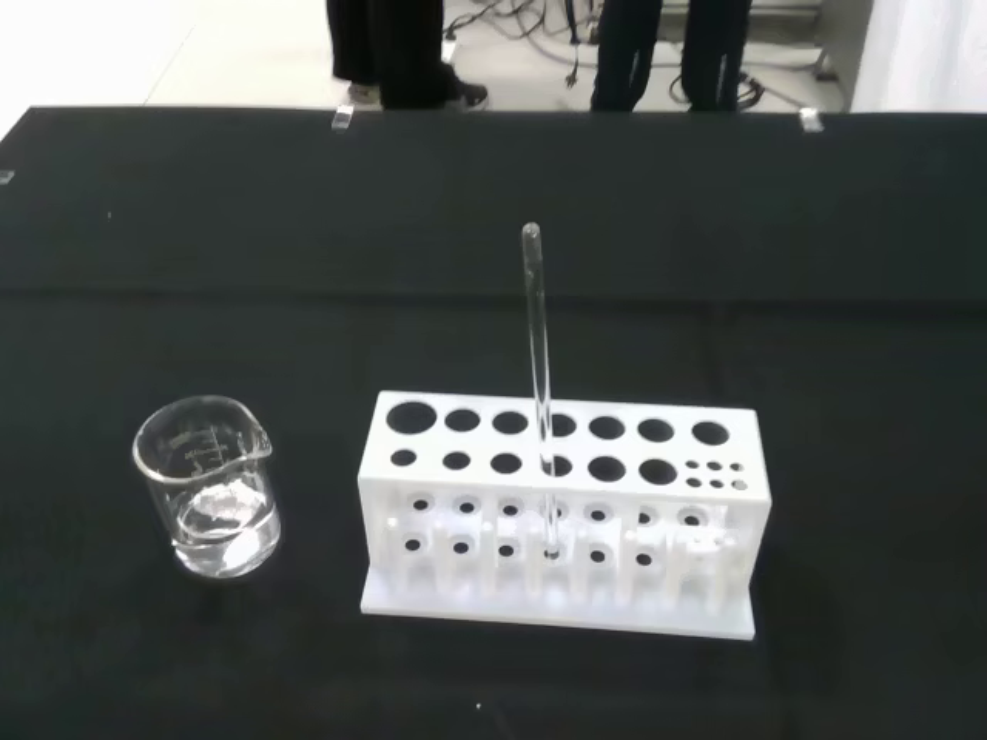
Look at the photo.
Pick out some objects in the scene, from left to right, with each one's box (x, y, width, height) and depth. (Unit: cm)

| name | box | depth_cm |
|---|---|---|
| glass beaker | [133, 396, 148, 182] | 58.2 |
| white test tube rack | [359, 392, 412, 246] | 53.1 |
| glass stirring rod | [521, 224, 39, 336] | 42.4 |

